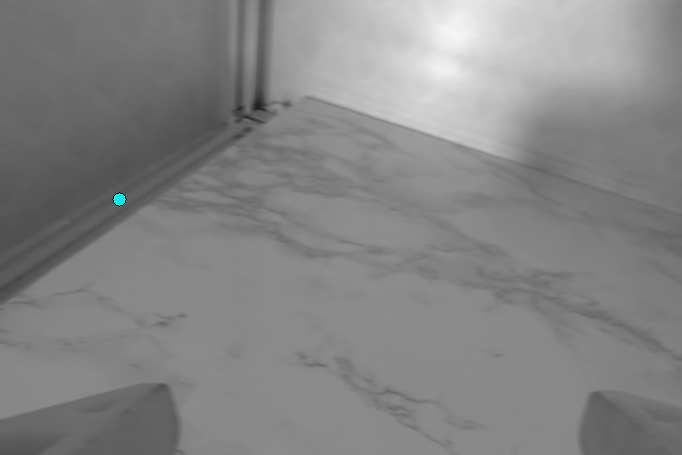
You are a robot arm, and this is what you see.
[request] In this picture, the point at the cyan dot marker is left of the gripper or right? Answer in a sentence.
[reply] Relative to the end effector, the point at the cyan dot marker falls on the left.
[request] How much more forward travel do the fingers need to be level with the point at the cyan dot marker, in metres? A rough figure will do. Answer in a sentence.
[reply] Along where the gripper points, the separation between its tips and the point at the cyan dot marker is 0.22 meters.
